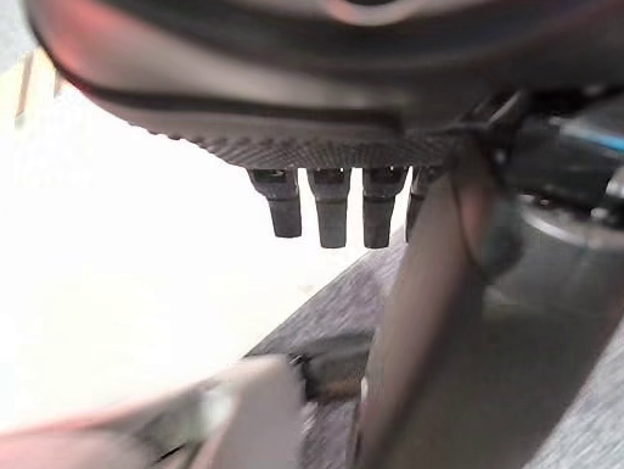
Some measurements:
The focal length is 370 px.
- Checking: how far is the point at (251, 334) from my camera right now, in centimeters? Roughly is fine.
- 43 centimeters.
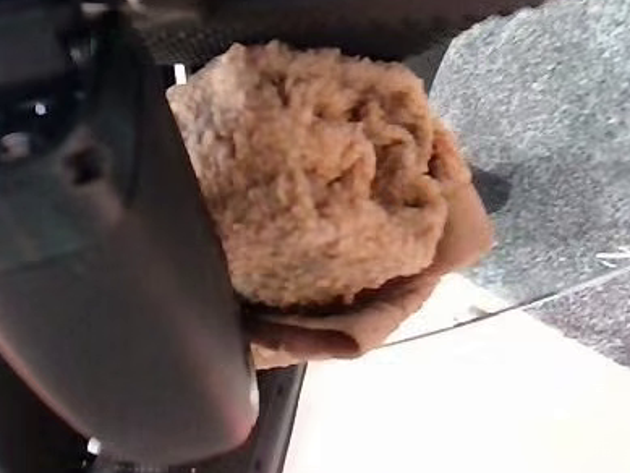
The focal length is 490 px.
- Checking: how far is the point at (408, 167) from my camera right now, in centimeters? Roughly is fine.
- 9 centimeters.
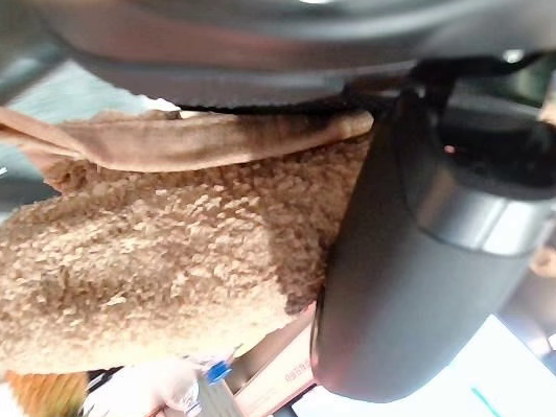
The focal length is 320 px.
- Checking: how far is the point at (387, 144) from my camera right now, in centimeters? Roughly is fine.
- 6 centimeters.
